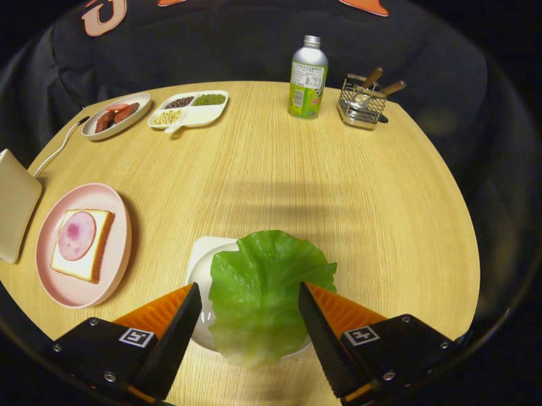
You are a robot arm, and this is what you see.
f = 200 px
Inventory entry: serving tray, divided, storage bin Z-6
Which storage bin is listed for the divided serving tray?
The divided serving tray is listed in storage bin Z-6.
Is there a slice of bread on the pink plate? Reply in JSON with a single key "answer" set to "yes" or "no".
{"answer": "yes"}
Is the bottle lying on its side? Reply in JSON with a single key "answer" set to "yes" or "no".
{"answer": "no"}
Find the real distance, not the image one, between the round pink ham slice seen at x=76, y=235 and pixel x=161, y=242. Give it in mm. Number only.
133
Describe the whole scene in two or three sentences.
Several food items and dishes are laid out on a light wooden table against dark fabric. A gripper with orange and black fingers is at a green leaf near the front, while a pink plate with bread and a round pink slice sits to the left. Farther back are a divided white dish, a bottle and a small wire basket.
Tell me how far into the scene the green-labelled metal bottle seen at x=308, y=78 sits, measured from the camera. Give it in mm. Number only.
275
